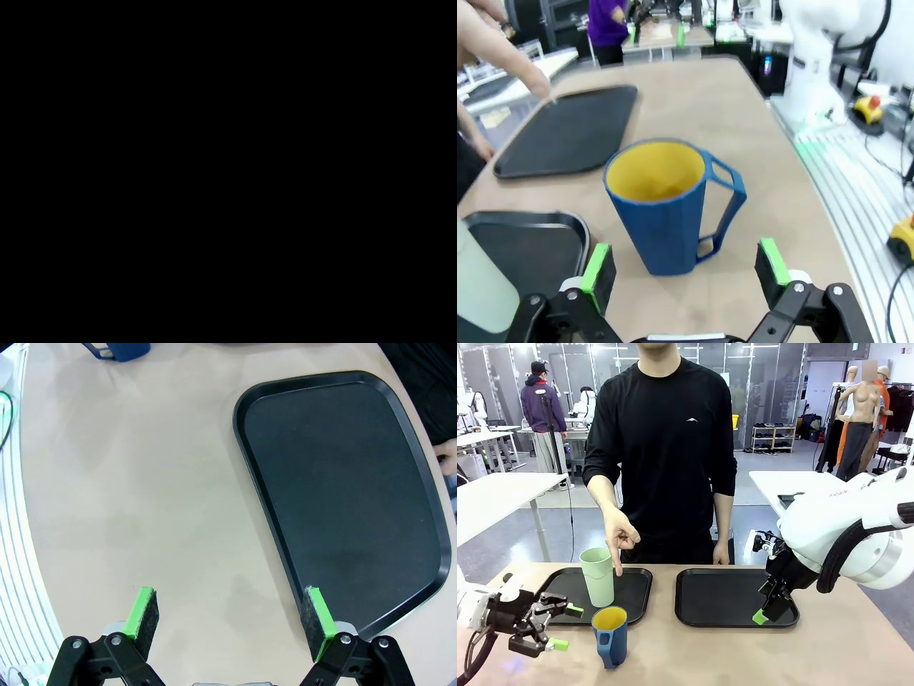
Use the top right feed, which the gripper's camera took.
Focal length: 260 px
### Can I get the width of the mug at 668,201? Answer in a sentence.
I'd put it at 3.8 inches.

